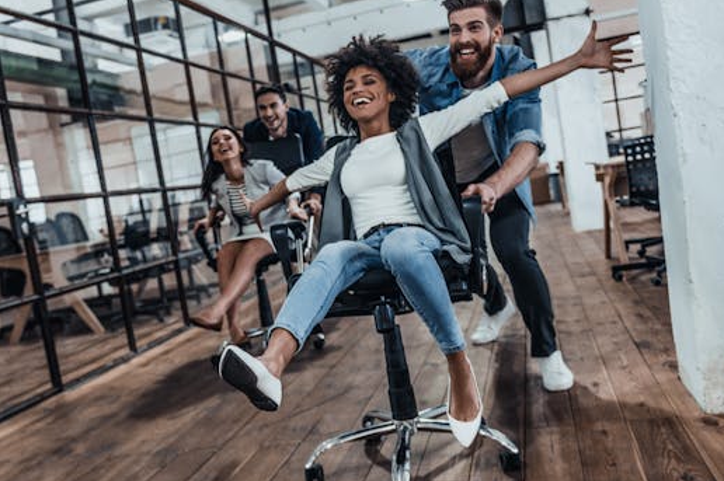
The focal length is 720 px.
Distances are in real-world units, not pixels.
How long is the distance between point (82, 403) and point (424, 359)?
152 cm

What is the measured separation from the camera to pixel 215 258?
12.3 ft

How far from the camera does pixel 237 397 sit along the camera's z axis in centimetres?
284

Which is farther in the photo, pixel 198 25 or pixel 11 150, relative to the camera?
pixel 198 25

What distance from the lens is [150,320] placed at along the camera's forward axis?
5.67 m

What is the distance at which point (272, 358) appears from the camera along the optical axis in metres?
1.64

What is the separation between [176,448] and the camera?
2329mm

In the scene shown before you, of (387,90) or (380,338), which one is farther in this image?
(380,338)

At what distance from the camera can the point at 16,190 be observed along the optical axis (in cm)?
317

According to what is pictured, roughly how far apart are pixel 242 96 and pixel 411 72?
4.50m

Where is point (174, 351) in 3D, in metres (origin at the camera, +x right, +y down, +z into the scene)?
(-1.06, 0.63, 3.98)

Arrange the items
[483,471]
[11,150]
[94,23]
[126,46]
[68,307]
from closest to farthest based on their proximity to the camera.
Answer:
[483,471], [11,150], [126,46], [68,307], [94,23]

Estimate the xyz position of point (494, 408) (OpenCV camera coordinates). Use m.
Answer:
(0.42, 0.54, 2.32)

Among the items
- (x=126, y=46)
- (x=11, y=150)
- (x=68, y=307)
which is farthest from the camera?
(x=68, y=307)

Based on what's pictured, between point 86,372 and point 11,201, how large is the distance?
1.13 m

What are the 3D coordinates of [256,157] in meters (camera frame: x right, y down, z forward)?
(-0.56, -0.43, 3.73)

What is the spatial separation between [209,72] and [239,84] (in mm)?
673

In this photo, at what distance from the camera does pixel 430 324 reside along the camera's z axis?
177cm

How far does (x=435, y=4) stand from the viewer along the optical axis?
34.7 ft

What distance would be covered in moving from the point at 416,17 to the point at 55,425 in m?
9.09

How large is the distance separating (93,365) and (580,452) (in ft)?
10.1

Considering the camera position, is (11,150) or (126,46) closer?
(11,150)

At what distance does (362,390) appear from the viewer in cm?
271
